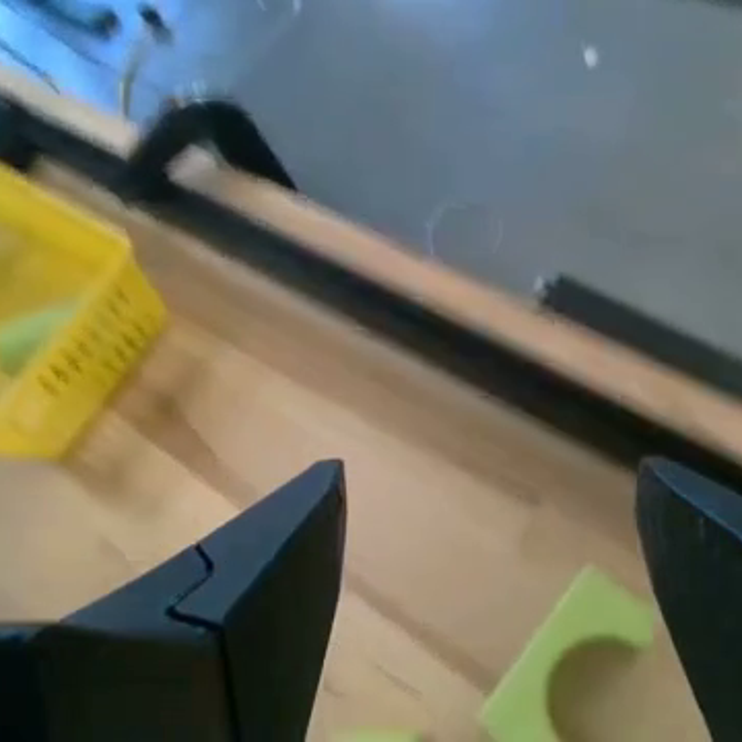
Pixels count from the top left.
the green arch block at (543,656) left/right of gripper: Right.
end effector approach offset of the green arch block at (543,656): 7.0 cm.
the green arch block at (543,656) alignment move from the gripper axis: Right: 2.3 cm / down: 10.2 cm.
